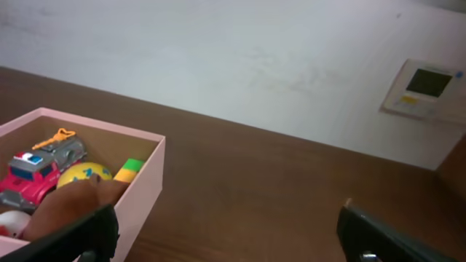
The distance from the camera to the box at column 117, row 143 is 350 millimetres.
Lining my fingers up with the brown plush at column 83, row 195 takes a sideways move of 154 millimetres left.
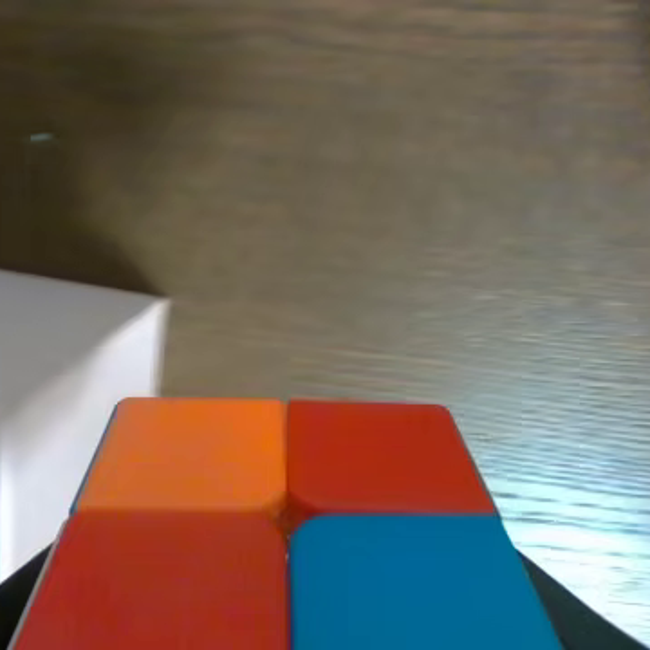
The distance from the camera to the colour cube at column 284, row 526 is 67 millimetres.
